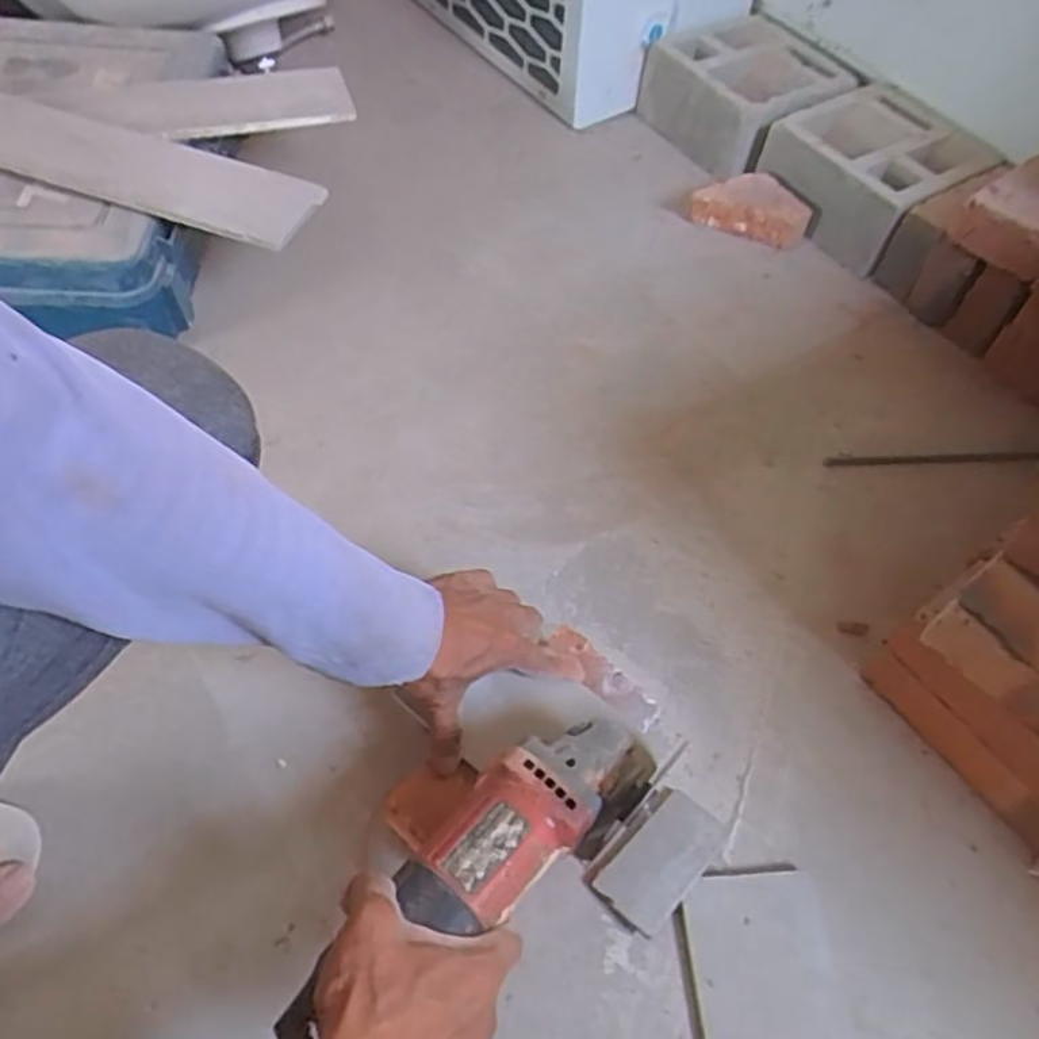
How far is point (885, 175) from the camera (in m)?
0.93
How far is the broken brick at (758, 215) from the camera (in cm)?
96.1
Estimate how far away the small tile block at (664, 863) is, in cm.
54.6
